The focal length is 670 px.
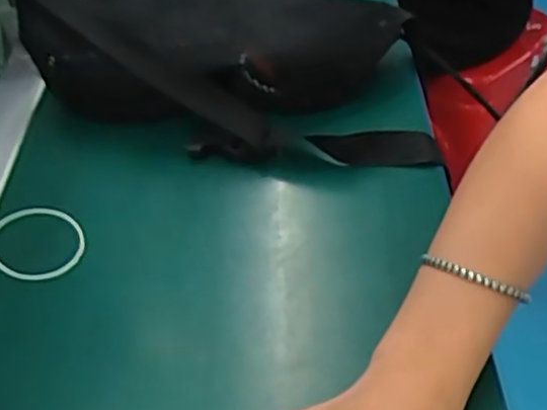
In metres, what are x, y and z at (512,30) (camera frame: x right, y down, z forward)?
(0.355, -0.259, 0.982)

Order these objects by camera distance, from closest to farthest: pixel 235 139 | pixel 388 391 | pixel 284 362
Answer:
pixel 388 391 < pixel 284 362 < pixel 235 139

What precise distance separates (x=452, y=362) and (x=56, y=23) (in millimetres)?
354

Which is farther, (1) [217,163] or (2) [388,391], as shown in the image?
(1) [217,163]

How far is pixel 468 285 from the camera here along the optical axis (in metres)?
0.32

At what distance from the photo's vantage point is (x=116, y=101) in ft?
1.61

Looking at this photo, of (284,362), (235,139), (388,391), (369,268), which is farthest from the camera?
(235,139)

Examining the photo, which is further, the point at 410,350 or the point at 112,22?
the point at 112,22

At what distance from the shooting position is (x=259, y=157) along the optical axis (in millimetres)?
464

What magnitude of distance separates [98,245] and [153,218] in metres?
0.04

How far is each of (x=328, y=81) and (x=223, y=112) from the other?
0.08 meters

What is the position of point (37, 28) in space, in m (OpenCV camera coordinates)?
(-0.160, -0.120, 0.492)

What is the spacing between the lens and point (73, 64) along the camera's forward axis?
488 millimetres

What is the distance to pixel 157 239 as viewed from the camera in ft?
1.43

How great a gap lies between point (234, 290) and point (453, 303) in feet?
0.44

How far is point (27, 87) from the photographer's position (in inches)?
21.58

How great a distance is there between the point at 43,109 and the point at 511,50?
0.74 metres

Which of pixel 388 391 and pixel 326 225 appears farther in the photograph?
pixel 326 225

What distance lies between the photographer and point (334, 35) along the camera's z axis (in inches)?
19.58

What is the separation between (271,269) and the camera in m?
0.40

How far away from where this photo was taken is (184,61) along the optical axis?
476mm

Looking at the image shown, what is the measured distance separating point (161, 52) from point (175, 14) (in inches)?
1.68

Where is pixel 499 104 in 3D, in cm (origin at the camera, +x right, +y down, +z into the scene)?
(34.0, -15.1, 98.7)
